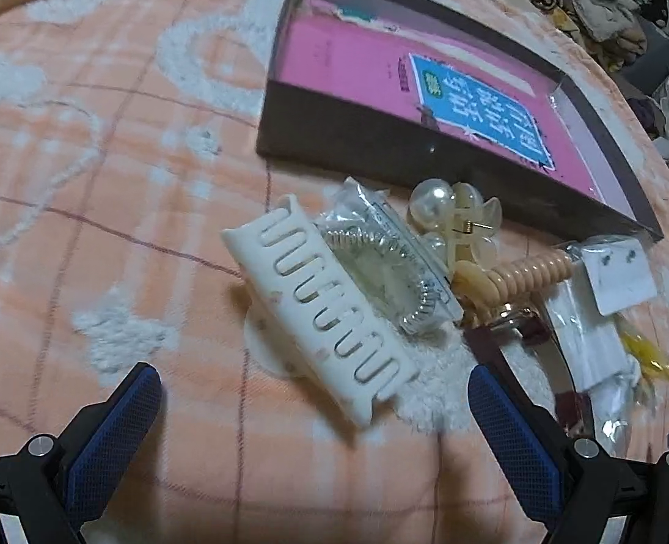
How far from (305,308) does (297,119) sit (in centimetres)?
8.4

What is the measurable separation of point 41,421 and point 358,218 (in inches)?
5.65

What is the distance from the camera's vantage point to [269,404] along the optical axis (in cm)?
12.3

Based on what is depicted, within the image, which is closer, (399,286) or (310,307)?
(310,307)

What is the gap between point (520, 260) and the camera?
0.587 ft

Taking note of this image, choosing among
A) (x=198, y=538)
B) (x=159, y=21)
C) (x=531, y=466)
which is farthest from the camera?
(x=159, y=21)

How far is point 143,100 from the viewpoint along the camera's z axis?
0.512ft

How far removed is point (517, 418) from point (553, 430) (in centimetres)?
1.1

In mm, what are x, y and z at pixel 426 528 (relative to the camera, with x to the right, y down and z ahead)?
(37, 100, 120)

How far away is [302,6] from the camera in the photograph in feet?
0.842

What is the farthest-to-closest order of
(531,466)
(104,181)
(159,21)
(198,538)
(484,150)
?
1. (159,21)
2. (484,150)
3. (104,181)
4. (198,538)
5. (531,466)

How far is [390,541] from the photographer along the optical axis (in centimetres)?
11.4

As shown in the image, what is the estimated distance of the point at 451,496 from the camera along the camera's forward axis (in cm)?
12.8

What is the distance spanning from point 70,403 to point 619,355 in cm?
25.9

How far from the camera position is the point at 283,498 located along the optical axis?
111 millimetres

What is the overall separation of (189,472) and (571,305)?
0.200 metres

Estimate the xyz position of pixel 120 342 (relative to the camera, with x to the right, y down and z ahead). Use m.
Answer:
(-0.073, 0.025, 0.113)

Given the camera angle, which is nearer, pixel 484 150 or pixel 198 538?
pixel 198 538

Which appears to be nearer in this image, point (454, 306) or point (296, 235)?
point (296, 235)

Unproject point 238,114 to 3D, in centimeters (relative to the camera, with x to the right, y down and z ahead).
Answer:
(-4.8, -7.9, 17.4)

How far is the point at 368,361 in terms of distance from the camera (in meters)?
0.110

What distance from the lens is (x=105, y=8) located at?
0.188 m

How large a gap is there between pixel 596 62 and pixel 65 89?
6.516 ft
